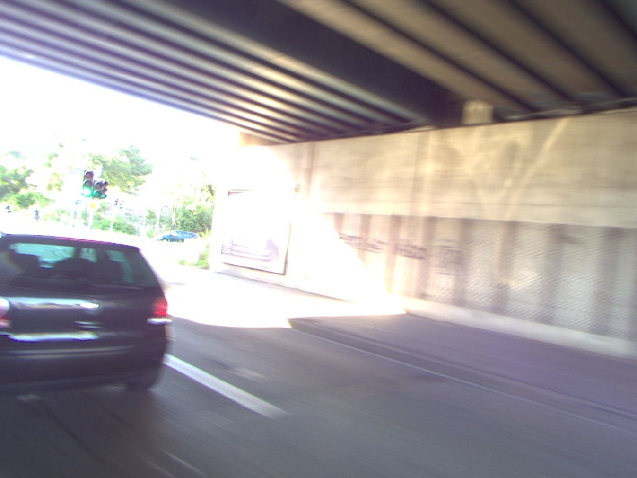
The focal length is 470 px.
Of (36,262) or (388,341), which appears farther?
(388,341)

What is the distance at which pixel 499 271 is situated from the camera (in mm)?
10006

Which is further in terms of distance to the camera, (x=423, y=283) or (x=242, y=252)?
(x=242, y=252)

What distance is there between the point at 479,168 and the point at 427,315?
3.63 meters

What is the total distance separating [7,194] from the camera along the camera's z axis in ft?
252

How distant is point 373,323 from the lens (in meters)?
9.84

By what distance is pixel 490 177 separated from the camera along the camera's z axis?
1039cm

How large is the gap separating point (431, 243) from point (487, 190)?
187 cm

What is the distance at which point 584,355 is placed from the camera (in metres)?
8.11

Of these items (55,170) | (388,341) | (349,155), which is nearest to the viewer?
(388,341)

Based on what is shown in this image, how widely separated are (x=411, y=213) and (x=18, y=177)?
261 ft

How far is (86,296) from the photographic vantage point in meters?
3.59

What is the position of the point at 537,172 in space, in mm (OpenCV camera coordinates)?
(4694, -1375, 9616)

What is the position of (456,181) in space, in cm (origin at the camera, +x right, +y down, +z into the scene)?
(335, -135, 1105)

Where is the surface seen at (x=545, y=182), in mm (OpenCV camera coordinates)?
(4794, -1152, 9454)

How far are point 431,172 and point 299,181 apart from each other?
5.12 m

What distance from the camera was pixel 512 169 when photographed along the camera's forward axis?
10.0m

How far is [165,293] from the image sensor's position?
4.09 meters

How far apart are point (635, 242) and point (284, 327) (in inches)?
270

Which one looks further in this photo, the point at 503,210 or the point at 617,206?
the point at 503,210

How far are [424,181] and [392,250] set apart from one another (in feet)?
6.27

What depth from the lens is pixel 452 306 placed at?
10.8m

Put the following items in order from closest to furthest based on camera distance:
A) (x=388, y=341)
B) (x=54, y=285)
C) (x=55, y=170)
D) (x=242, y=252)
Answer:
(x=54, y=285) → (x=388, y=341) → (x=242, y=252) → (x=55, y=170)
